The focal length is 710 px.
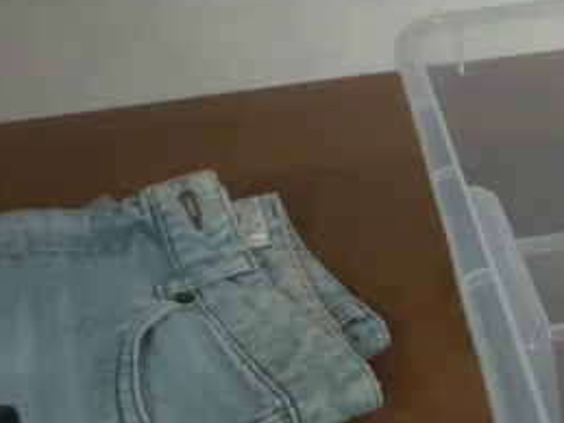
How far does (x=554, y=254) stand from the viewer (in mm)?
368

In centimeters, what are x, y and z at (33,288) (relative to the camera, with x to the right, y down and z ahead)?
(-12.2, 3.8, 37.5)

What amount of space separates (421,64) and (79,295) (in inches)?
8.05

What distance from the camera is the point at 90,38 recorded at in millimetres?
629

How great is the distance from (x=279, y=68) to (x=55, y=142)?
7.84 inches

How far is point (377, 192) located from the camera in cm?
46.2

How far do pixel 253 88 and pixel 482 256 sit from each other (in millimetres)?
473

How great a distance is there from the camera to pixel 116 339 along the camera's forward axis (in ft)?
1.134

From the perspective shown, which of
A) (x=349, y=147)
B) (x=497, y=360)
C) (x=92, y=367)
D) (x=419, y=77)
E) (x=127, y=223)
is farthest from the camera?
(x=349, y=147)

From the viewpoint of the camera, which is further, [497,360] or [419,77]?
[419,77]

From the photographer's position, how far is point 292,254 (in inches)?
15.63

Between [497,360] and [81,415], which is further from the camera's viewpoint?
[81,415]

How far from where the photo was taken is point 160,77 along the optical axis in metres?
0.644

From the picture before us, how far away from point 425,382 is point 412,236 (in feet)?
0.373

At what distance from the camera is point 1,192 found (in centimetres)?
56.4

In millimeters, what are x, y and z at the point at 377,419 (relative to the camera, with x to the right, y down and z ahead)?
(43, 92, 312)

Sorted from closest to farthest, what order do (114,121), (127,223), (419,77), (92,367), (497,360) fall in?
(497,360) → (419,77) → (92,367) → (127,223) → (114,121)

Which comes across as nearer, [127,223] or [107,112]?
[127,223]

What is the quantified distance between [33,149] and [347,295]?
36.3 cm

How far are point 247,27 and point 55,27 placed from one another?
162 millimetres

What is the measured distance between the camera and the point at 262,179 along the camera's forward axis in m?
0.505

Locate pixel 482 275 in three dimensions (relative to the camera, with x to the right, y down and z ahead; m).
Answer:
(0.053, 0.017, 0.183)

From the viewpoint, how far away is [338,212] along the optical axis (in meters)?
0.452
